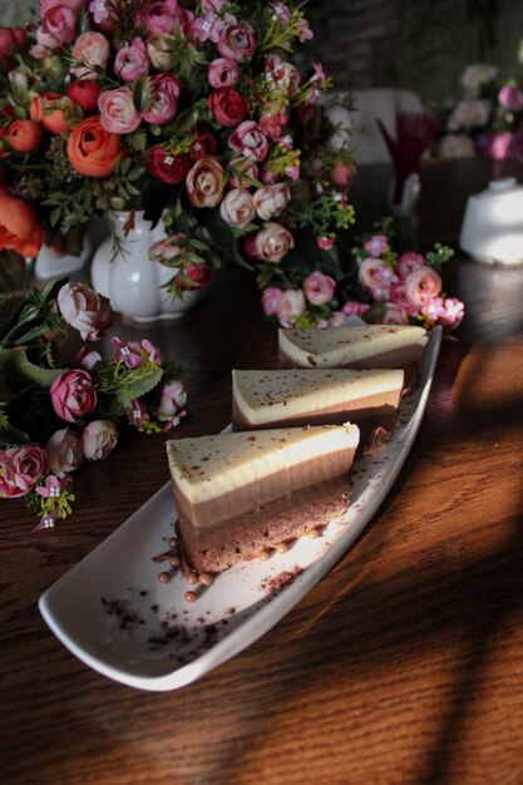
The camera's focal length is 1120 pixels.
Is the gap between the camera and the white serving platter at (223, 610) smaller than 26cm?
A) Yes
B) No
B
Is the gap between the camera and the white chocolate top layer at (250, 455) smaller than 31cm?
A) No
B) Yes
A
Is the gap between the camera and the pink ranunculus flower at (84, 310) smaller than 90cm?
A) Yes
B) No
A
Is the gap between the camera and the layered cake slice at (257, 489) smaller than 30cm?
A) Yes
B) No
B
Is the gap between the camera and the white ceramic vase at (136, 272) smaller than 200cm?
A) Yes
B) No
A
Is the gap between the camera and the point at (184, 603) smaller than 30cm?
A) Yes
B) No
B
